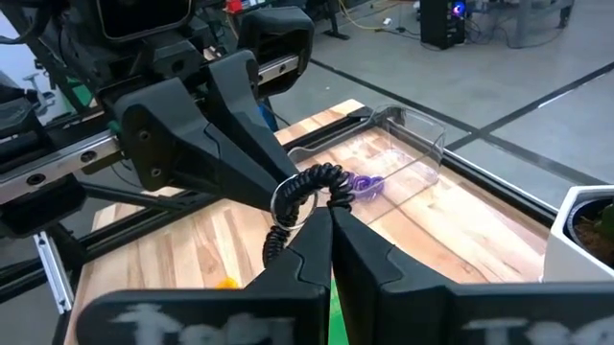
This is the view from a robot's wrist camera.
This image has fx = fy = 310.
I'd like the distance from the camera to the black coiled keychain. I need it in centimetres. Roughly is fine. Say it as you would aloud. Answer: Twelve centimetres.
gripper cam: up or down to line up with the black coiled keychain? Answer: Up.
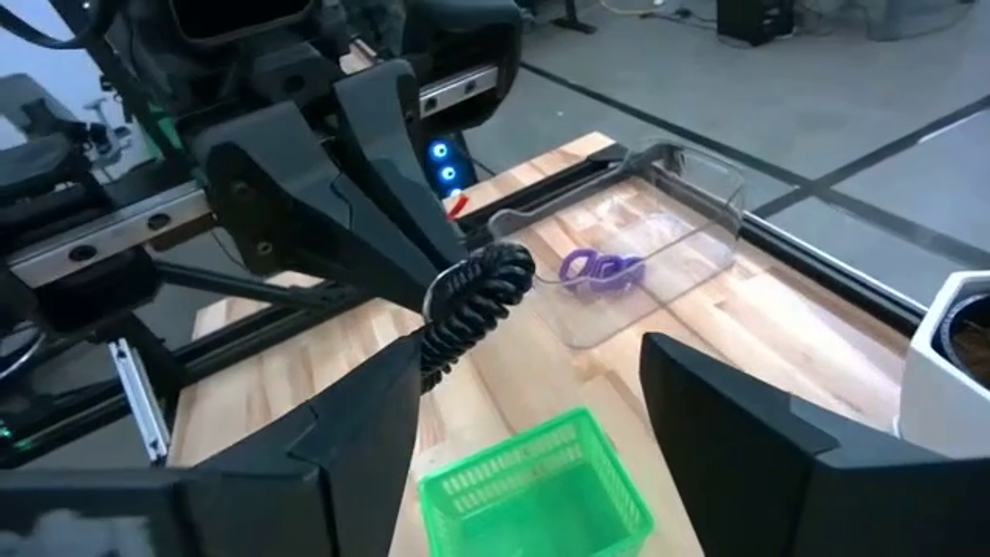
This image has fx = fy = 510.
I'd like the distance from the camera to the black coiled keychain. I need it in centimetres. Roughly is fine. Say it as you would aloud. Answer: Twelve centimetres.
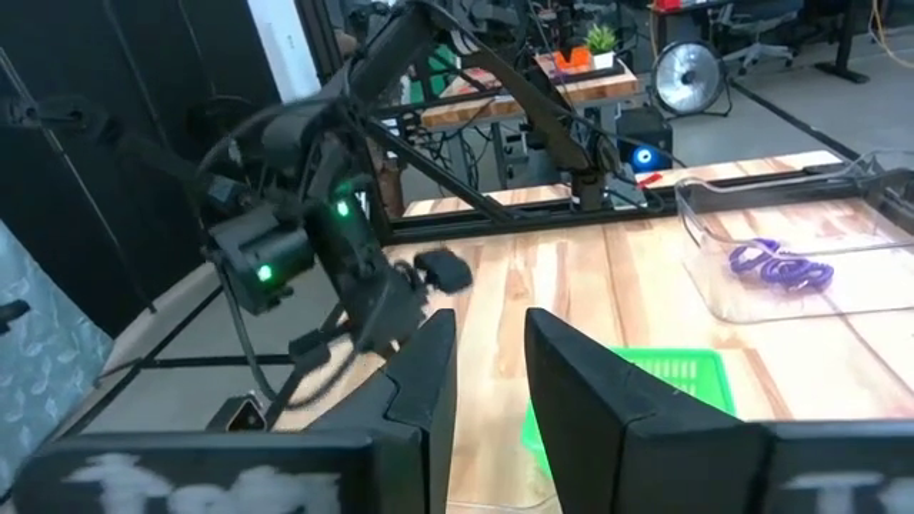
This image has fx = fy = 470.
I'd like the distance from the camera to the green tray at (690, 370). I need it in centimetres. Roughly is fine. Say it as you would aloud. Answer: Forty centimetres.
